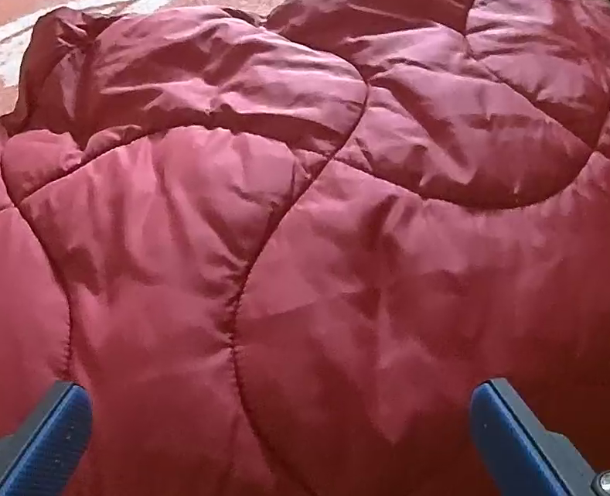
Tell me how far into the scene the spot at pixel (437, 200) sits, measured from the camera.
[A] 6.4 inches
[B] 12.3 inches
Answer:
A
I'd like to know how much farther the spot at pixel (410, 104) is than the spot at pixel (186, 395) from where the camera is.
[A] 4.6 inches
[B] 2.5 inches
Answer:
B
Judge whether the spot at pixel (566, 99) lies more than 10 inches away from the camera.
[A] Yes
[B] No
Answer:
B
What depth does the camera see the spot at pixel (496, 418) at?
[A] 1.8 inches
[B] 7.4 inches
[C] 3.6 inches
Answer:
C
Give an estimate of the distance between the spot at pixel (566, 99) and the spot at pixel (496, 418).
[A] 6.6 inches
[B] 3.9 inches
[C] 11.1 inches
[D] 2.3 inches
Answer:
A
